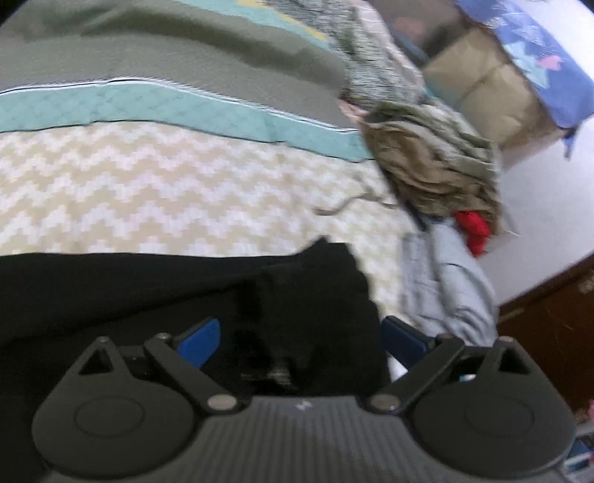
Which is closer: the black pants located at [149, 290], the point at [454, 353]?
The nearer one is the point at [454, 353].
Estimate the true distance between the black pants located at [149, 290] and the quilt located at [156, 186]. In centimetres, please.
Straight line: 8.7 cm.
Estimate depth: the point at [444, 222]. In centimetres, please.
It's roughly 38.5 cm from the lens.
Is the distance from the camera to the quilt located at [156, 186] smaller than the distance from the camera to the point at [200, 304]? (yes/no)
no
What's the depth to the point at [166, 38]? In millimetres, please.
Depth: 272 mm.
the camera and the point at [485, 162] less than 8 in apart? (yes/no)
no
